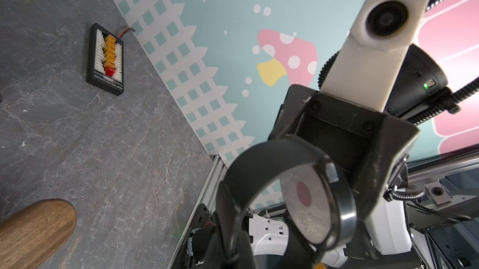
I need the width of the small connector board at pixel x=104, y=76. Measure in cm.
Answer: 7.1
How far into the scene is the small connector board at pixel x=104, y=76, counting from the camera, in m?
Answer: 0.409
